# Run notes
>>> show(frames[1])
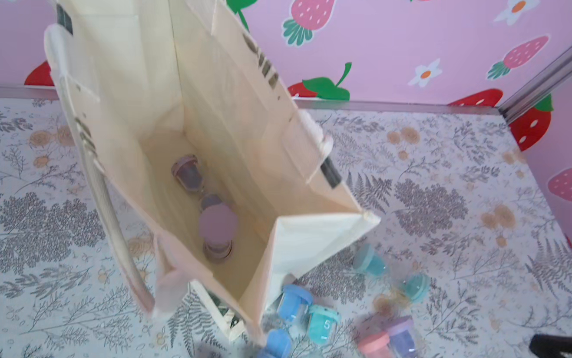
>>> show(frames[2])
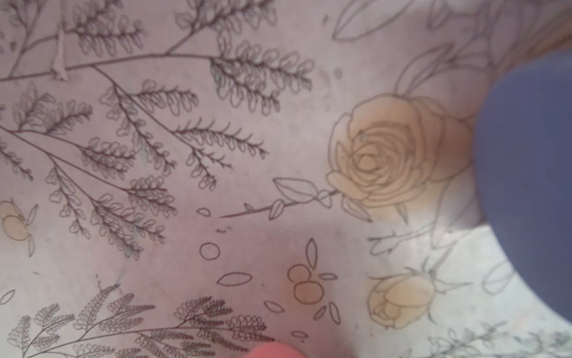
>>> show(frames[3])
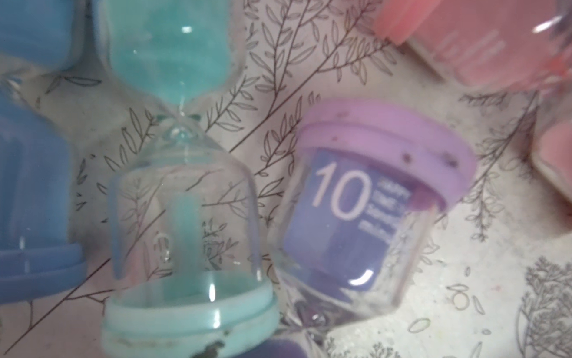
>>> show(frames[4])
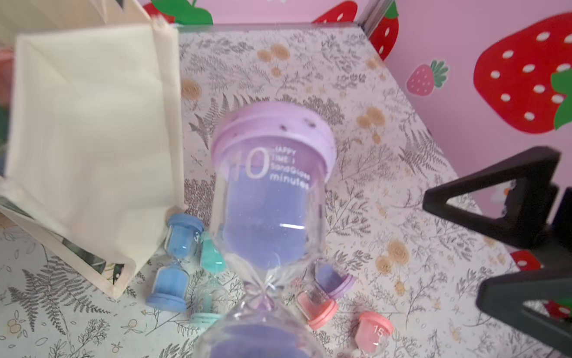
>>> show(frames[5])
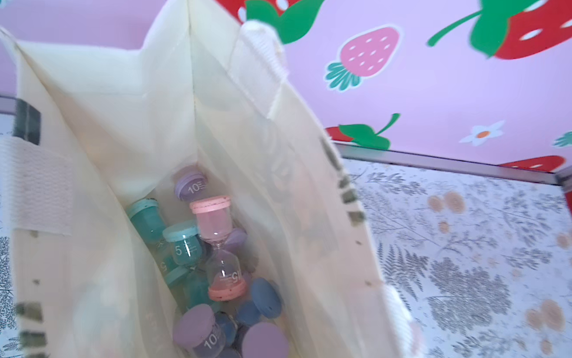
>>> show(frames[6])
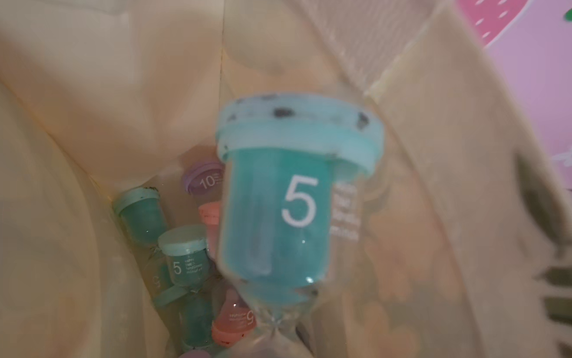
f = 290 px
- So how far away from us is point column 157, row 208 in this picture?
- ~23.2 cm.
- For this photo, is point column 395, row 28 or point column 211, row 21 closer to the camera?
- Point column 395, row 28.
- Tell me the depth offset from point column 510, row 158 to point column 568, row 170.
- ~36.3 cm.
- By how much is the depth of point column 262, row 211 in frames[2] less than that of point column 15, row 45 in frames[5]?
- 4.8 cm.
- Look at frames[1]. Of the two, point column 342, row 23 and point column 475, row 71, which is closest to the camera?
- Point column 342, row 23.
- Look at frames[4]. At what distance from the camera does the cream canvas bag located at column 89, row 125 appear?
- ~16.0 cm.
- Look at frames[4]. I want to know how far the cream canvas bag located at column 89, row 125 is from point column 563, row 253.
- ~29.1 cm.
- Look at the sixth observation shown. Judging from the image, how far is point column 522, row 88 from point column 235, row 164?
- ~36.3 cm.
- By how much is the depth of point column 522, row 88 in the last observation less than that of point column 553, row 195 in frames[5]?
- 26.5 cm.
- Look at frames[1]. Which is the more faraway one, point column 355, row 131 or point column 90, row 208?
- Point column 355, row 131.
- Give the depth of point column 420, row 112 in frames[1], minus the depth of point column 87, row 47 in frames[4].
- 51.5 cm.
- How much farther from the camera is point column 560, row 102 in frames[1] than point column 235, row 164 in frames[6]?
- 59.2 cm.
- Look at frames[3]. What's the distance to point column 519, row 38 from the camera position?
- ~8.3 cm.
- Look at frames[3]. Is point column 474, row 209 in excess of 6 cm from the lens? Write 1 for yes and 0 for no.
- 1
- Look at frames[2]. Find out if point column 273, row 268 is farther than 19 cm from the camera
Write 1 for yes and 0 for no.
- 0
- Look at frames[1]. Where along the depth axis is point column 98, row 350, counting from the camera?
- ~30.8 cm.
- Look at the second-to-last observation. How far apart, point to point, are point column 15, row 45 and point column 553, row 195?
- ~77.5 cm.
